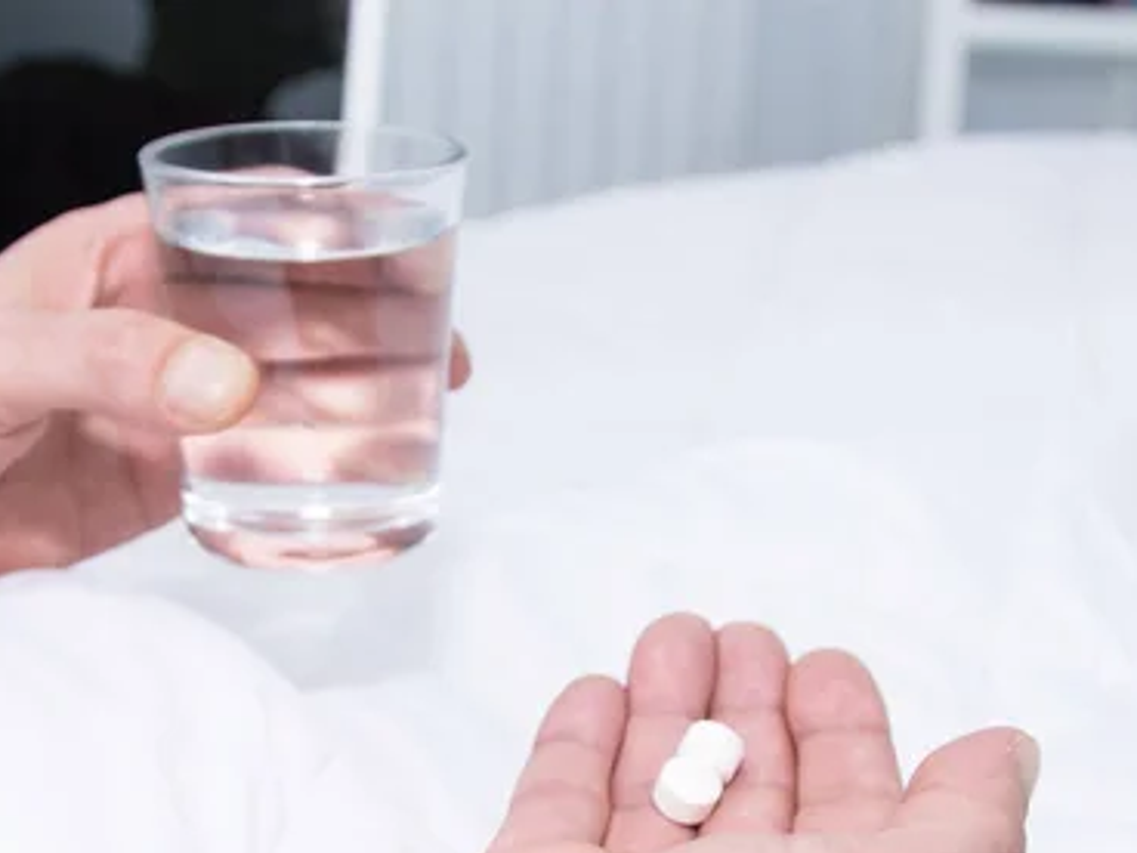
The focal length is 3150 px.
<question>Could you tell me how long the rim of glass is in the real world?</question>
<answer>0.072 meters</answer>
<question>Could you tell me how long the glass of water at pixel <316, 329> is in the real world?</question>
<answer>0.096 meters</answer>
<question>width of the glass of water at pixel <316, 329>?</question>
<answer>0.061 meters</answer>
